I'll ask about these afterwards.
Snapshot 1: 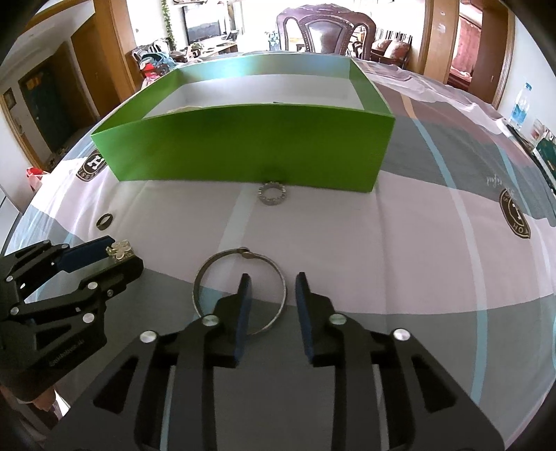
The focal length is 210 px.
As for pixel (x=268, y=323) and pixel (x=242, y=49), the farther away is pixel (x=242, y=49).
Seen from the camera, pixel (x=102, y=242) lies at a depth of 13.5 cm.
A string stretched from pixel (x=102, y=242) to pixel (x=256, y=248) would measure 13.1 cm.
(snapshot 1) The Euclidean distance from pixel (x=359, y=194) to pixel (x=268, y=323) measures 12.4 cm.
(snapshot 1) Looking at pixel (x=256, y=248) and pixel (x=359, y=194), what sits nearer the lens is pixel (x=256, y=248).
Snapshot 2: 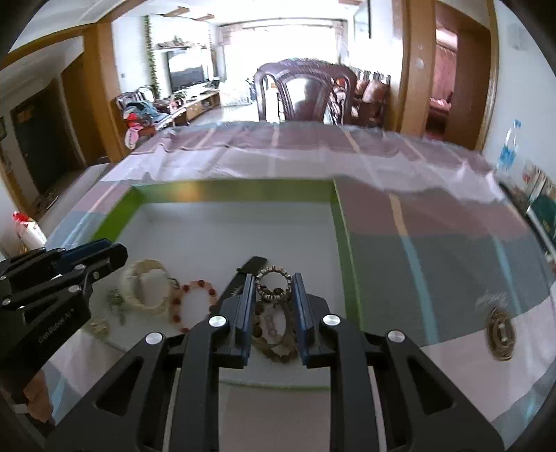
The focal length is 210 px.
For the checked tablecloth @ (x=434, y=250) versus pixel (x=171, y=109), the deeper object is pixel (x=171, y=109).
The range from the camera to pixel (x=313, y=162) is 41.8 cm.
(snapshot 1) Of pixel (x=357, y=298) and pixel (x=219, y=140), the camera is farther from pixel (x=219, y=140).
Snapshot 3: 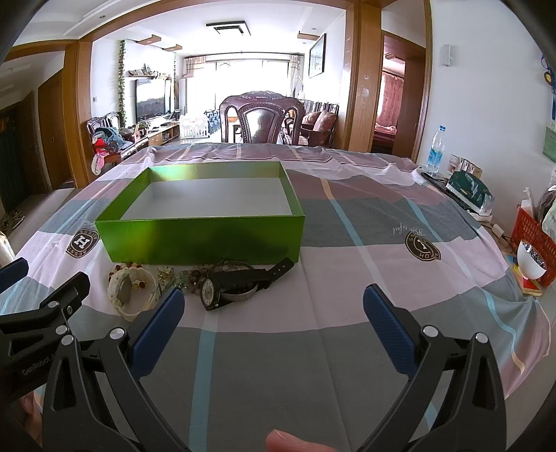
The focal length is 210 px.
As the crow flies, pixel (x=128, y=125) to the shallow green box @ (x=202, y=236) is 429.0 cm.
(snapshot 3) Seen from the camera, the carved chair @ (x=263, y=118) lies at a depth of 103.5 cm.
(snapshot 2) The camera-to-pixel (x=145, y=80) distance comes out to 246.9 cm.
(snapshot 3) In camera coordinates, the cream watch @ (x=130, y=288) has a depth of 21.0 cm.
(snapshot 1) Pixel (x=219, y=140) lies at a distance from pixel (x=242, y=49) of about 512.8 cm.
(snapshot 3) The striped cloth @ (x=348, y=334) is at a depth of 19.6 cm.
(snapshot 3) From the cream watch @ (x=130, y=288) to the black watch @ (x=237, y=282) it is 13.7 cm.
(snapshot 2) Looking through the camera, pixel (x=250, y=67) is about 430.1 cm away.
